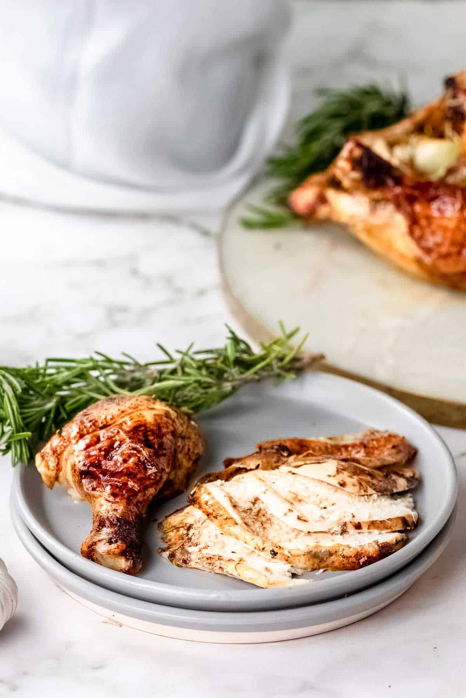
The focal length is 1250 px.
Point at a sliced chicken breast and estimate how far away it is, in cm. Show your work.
Pixel: (220, 551)
Opposite edges: (161, 526), (308, 582)
Apparent size = √((308 − 161)² + (582 − 526)²) = 157 px
Actual size ≈ 7.7 cm
Distance = focal length × actual size / apparent size = 1250 × 7.7 / 157 = 61.3 cm
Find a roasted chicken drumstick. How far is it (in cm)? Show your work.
Pixel: (121, 470)
Opposite edges: (89, 558), (149, 397)
Apparent size = √((149 − 89)² + (558 − 397)²) = 172 px
Actual size ≈ 8.9 cm
Distance = focal length × actual size / apparent size = 1250 × 8.9 / 172 = 64.7 cm
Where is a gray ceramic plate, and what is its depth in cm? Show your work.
Pixel: (231, 619)
Opposite edges: (32, 556), (399, 595)
Apparent size = √((399 − 32)² + (595 − 556)²) = 369 px
Actual size ≈ 17.5 cm
Distance = focal length × actual size / apparent size = 1250 × 17.5 / 369 = 59.3 cm
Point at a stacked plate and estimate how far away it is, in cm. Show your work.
Pixel: (228, 595)
Opposite edges: (53, 578), (455, 473)
Apparent size = √((455 − 53)² + (578 − 473)²) = 415 px
Actual size ≈ 20.4 cm
Distance = focal length × actual size / apparent size = 1250 × 20.4 / 415 = 61.4 cm
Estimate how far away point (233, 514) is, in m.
0.617
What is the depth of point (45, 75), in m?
0.940
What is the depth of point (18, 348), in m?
0.874
